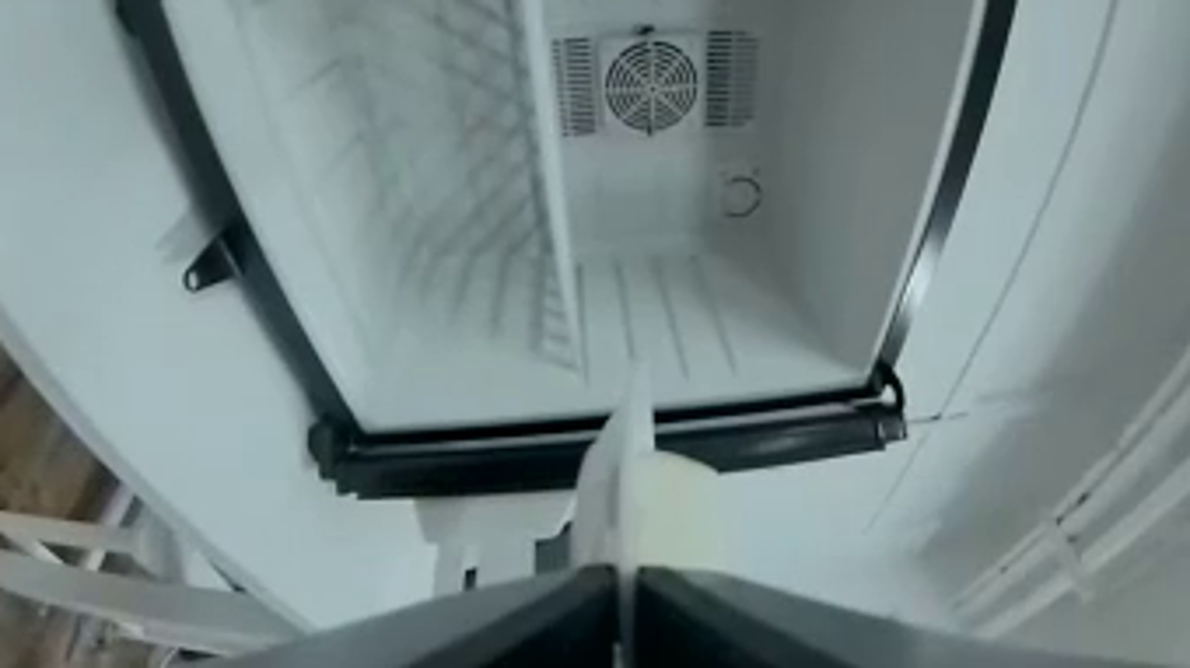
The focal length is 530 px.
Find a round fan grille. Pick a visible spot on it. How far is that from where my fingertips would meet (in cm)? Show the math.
Where the fingertips would meet: pixel (668, 550), depth ≈ 11.0 cm
Round fan grille: pixel (652, 78), depth ≈ 43.6 cm
Ahead = object depth − fingertip depth = 43.6 − 11.0 = 32.6 cm
Right of the fingertips ≈ 1.0 cm
Down from the fingertips ≈ -25.2 cm
Total distance = √(ahead² + right² + down²) = √(32.6² + 1.0² + (-25.2)²) = 41.2 cm
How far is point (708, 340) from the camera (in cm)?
45.2
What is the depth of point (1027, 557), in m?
1.855
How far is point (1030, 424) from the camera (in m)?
1.848
